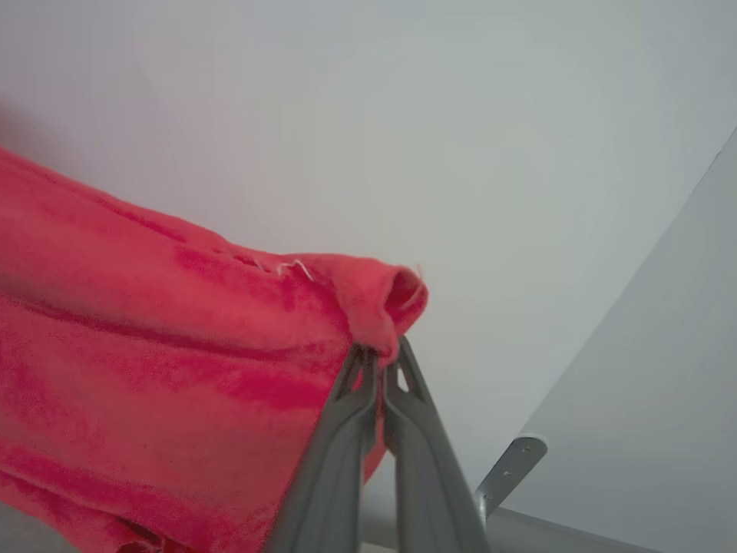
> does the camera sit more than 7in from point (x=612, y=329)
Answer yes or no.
yes
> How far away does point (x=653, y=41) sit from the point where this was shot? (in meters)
0.174m
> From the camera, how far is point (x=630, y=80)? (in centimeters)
18.3cm
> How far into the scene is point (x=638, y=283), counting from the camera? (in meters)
0.248m
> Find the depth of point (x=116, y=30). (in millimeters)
192mm
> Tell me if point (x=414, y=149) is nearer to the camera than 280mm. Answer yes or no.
yes
